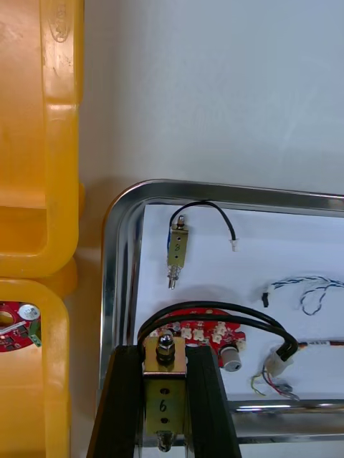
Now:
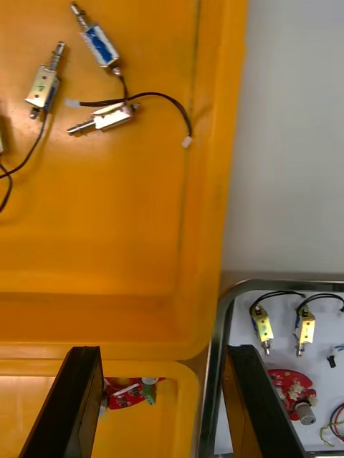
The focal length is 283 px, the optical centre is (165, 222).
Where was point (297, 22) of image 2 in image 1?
out of view
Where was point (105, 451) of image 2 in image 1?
out of view
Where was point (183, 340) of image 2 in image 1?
[37, 249]
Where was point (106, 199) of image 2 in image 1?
out of view
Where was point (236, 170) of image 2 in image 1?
[139, 30]
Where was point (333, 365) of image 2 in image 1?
[266, 304]
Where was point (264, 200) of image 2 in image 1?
[180, 78]
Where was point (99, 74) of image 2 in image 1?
out of view
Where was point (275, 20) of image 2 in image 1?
out of view
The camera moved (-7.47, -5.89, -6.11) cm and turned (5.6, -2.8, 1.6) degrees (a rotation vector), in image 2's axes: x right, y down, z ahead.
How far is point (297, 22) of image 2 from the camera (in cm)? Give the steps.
In image 1: out of view, so can't triangulate
Depth ~ 22.9 cm
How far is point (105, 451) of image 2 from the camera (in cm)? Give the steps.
In image 1: out of view, so can't triangulate
Depth ~ 31.1 cm
